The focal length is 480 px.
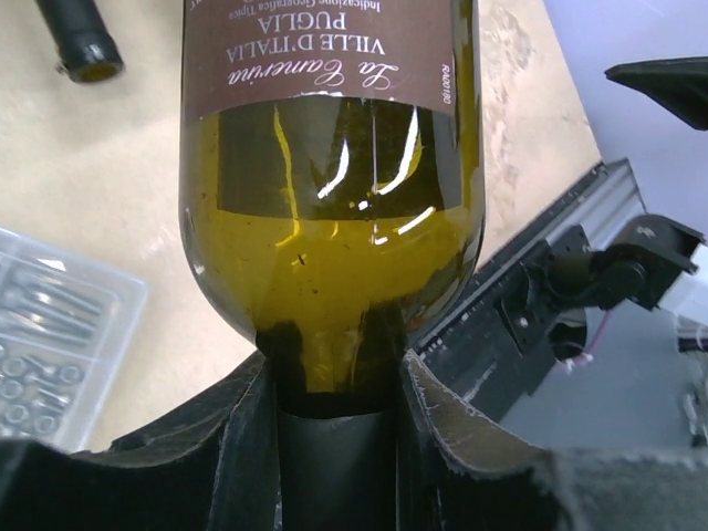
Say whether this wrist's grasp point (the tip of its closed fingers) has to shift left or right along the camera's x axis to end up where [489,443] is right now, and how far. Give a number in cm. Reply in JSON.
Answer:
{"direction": "right", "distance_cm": 2.4}

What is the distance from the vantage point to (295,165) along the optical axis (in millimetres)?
88

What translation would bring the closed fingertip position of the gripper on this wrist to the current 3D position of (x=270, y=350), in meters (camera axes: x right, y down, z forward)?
(-0.014, -0.007, -0.043)

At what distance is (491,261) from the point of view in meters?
0.510

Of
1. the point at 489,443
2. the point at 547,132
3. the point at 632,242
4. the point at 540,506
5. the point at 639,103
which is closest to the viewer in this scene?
the point at 540,506

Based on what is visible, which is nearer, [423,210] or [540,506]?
[540,506]

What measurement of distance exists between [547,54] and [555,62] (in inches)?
0.79

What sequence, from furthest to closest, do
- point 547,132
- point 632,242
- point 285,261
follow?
point 547,132 > point 632,242 > point 285,261

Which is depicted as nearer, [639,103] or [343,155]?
[343,155]

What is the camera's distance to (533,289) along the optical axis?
1.721 feet

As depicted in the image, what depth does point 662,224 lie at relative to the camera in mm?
455

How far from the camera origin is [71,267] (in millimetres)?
285

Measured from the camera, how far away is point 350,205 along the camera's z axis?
0.089 meters

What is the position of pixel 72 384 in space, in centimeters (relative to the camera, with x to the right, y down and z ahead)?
(-16.1, 6.8, 27.3)

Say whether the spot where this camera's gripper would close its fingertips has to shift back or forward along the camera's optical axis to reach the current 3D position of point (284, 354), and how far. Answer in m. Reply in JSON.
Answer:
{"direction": "back", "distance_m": 0.046}

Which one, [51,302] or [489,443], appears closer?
[489,443]

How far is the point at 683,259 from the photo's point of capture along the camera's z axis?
42.0 cm

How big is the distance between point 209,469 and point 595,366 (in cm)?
62.9

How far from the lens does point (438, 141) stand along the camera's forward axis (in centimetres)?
9.4

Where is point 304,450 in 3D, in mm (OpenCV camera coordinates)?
(-11, 41, 105)

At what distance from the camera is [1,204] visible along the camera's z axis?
270 mm

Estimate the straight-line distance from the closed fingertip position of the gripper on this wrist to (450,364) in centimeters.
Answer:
32.6

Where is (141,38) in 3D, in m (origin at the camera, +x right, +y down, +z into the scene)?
(-0.145, -0.154, 0.326)

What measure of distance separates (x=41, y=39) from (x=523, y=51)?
0.524 metres

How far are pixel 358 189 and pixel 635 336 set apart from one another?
707mm

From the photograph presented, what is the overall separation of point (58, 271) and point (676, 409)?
2.679ft

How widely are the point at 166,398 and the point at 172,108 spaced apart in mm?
196
